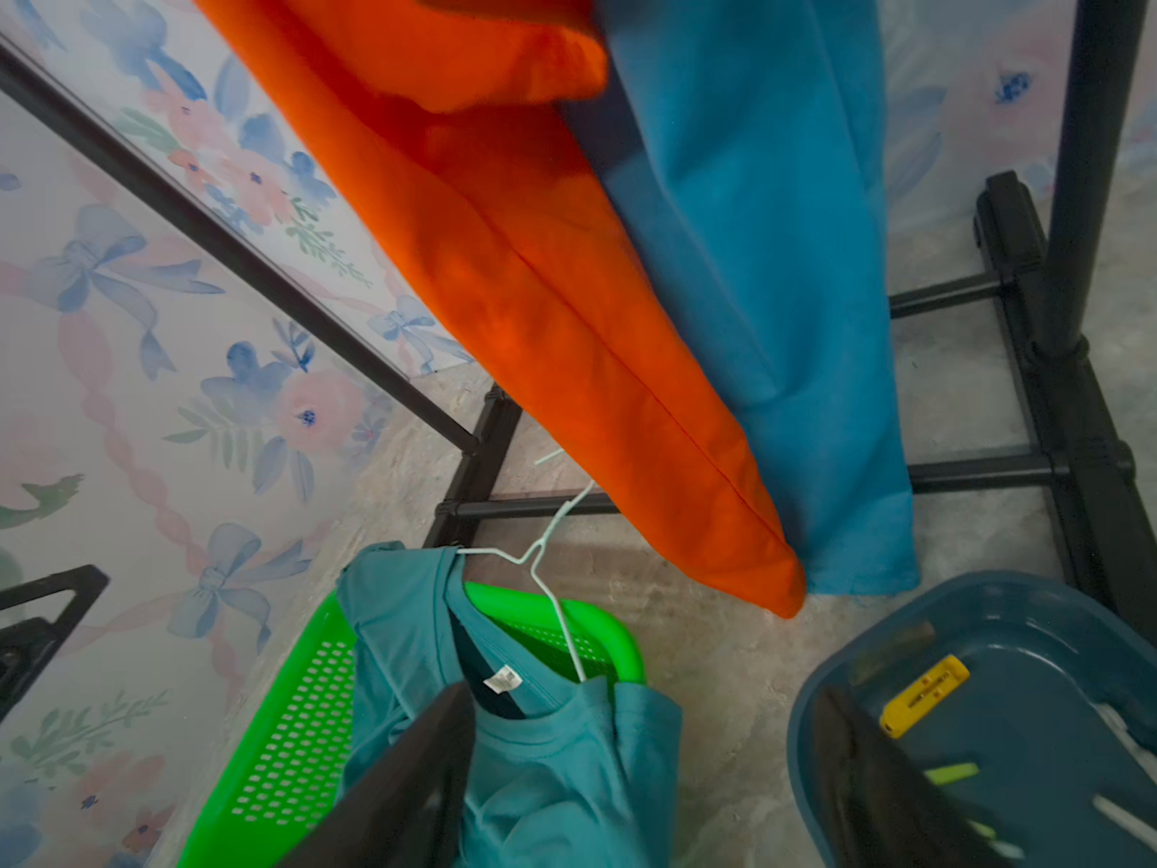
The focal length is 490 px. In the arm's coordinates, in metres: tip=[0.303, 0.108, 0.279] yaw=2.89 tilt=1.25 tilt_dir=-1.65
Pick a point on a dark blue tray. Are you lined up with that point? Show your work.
Dark blue tray: pixel (1050, 655)
Spot straight below the gripper: (873, 845)
Gap right in the image ≈ 0.115 m
Gap up in the image ≈ 0.072 m
Image right, in the arm's axes = (cos(yaw), sin(yaw)) = (cos(2.89), sin(2.89)) = (-0.969, 0.249)
Image up, in the arm's axes = (-sin(yaw), cos(yaw)) = (-0.249, -0.969)
Move = gap right * image right + gap up * image up = 0.115 * (-0.969, 0.249) + 0.072 * (-0.249, -0.969) = (-0.129, -0.041) m
Target = tip + move = (0.303, 0.108) + (-0.129, -0.041) = (0.174, 0.067) m
Distance to move = sqrt((-0.129)^2 + (-0.041)^2) = 0.135 m
Lined up (within 0.02 m)? 0.135 >= 0.02, so no
